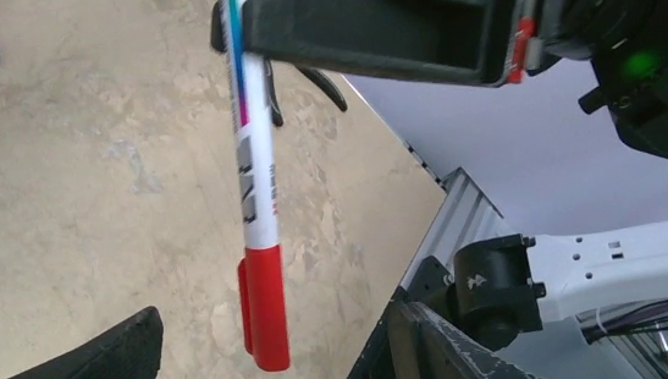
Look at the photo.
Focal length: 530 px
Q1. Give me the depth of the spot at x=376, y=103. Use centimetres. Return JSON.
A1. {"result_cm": 76.2}

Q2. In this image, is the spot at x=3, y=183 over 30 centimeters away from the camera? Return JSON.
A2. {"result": true}

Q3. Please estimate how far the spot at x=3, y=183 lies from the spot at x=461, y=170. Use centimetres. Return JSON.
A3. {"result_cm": 59.0}

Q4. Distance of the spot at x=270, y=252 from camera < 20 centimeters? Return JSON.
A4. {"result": true}

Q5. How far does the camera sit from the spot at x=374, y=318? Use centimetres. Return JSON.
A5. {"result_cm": 52.7}

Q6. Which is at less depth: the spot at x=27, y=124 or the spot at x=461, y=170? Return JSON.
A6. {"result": "spot at x=27, y=124"}

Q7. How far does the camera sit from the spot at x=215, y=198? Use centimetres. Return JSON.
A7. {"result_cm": 47.7}

